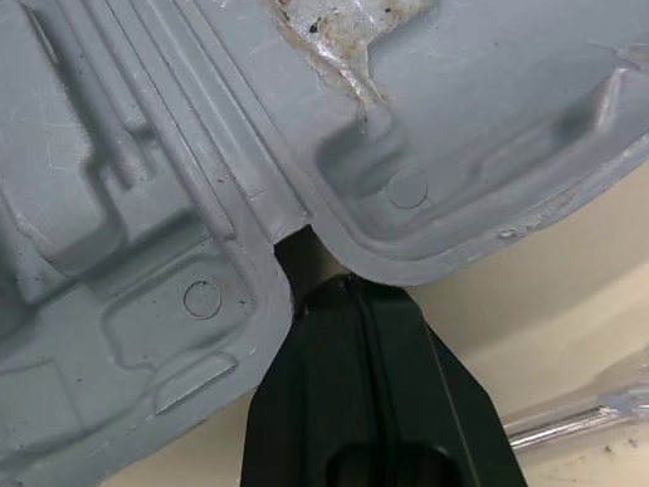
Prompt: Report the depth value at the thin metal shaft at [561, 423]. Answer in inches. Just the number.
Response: 3.9

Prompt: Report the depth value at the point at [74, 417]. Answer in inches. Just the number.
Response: 3.6

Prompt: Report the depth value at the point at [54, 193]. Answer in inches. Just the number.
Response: 3.6

